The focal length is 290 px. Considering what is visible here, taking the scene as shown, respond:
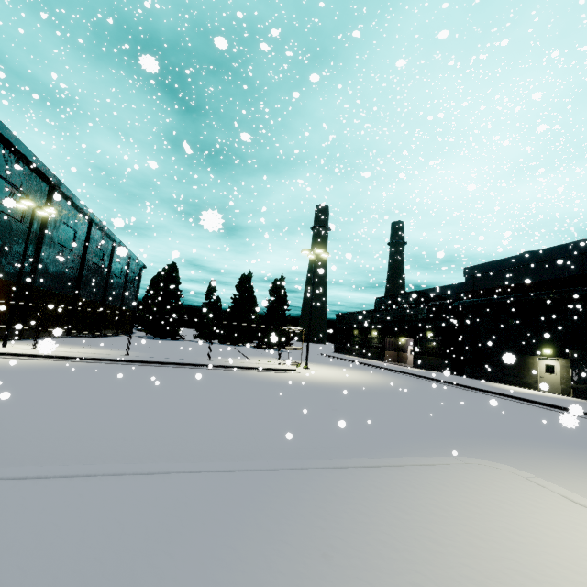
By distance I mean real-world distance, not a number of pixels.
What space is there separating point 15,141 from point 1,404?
24296 millimetres

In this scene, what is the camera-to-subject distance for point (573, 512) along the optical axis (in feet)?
15.3

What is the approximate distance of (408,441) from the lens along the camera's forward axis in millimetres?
8250

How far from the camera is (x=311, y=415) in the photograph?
10.2 metres

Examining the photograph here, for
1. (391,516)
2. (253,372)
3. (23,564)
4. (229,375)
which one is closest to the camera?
(23,564)

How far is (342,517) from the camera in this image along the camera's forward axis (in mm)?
3975

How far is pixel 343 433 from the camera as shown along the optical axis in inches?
334

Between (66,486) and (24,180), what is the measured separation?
32.1 m

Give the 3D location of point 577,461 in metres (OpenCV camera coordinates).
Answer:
(7.59, 4.50, 7.85)

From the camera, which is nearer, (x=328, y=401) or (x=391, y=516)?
(x=391, y=516)

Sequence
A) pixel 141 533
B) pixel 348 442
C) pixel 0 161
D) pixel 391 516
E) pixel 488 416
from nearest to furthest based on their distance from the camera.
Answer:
pixel 141 533 → pixel 391 516 → pixel 348 442 → pixel 488 416 → pixel 0 161

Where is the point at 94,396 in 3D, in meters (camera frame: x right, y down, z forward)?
(-6.83, 3.55, 10.10)

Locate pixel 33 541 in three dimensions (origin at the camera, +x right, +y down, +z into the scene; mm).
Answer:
(-2720, 2595, 3070)

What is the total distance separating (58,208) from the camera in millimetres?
31375

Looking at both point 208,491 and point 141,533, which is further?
point 208,491

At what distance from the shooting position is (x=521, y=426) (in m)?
11.2

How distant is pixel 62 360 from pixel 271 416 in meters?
15.1

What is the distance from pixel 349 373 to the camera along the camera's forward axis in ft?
79.7

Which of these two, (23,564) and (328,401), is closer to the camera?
(23,564)

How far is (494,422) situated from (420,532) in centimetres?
1016

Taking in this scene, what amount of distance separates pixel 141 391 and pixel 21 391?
3.66m

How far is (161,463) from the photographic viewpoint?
5.00 meters

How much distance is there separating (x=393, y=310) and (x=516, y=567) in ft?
130
